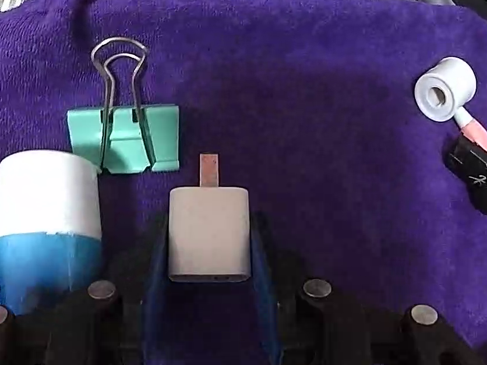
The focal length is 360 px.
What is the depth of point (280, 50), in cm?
16.9
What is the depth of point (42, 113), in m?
0.138
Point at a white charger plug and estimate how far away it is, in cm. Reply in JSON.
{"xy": [210, 216], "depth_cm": 10.8}
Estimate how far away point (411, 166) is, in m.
0.160
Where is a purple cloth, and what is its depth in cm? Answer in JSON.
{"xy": [297, 87], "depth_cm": 17.0}
